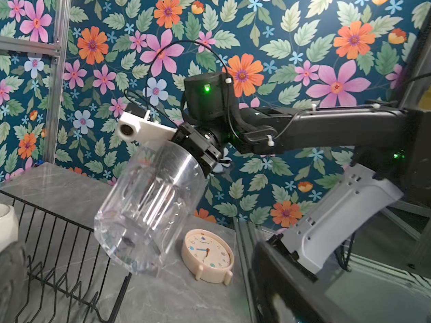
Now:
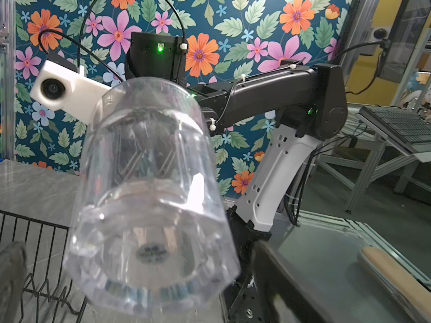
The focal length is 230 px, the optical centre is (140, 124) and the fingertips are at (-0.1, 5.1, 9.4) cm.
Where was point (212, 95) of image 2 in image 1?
[275, 115]
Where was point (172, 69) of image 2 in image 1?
[222, 99]
